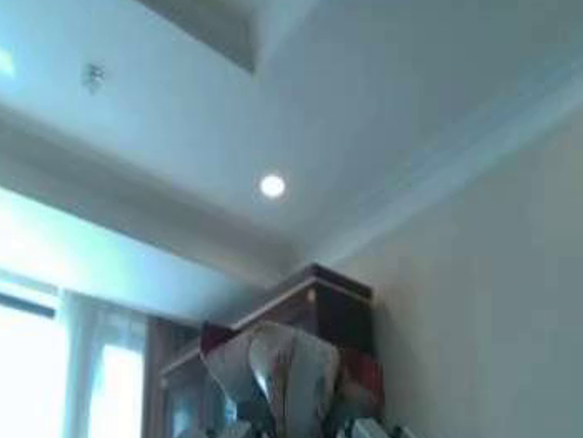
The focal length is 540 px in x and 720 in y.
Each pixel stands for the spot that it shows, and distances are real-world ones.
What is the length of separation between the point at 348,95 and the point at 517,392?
1162 millimetres

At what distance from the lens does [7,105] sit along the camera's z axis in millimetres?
2451

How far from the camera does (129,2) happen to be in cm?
204.3

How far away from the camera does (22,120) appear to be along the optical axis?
2535 millimetres

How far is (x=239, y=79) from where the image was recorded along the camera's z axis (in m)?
2.378

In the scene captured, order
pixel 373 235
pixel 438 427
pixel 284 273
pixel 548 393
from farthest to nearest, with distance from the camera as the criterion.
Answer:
pixel 284 273 > pixel 373 235 > pixel 438 427 > pixel 548 393

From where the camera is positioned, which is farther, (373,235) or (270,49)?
(373,235)

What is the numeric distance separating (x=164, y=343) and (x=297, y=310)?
167.8 cm

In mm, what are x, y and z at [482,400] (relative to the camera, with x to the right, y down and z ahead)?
(789, 567, 2279)

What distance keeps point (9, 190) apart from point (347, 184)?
172.2 cm

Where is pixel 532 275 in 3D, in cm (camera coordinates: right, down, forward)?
(96.7, 17.4, 223.7)

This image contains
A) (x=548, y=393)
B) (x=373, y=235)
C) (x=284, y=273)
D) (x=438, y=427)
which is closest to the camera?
(x=548, y=393)

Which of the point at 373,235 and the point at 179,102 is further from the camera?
the point at 373,235

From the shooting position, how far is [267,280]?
3484 mm

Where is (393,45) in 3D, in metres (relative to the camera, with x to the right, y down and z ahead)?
(0.417, -0.531, 2.267)

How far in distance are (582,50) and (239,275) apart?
1.993 metres

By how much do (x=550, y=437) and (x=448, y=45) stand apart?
1201mm

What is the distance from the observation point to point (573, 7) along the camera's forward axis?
2139 millimetres

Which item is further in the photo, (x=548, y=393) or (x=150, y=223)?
(x=150, y=223)

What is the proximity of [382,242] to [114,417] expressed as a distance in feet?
6.727

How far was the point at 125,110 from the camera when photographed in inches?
98.51

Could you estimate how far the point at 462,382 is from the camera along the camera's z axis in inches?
93.41

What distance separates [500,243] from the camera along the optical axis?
2.380 metres
